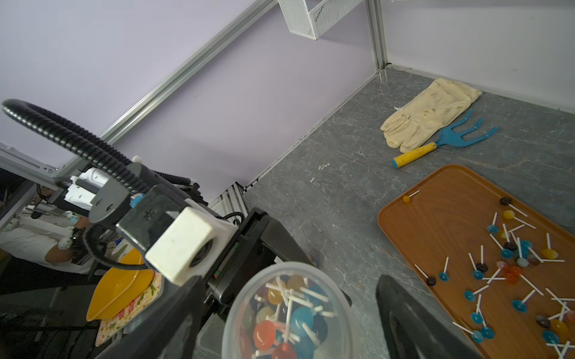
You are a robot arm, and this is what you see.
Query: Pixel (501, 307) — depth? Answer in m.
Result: 0.315 meters
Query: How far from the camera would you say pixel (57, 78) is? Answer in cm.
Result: 44.8 centimeters
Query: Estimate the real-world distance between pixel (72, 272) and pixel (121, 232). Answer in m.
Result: 1.520 meters
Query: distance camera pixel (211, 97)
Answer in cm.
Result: 59.4 centimeters
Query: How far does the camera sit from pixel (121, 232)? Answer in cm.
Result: 11.4 centimeters
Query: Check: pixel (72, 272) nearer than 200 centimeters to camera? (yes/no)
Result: yes
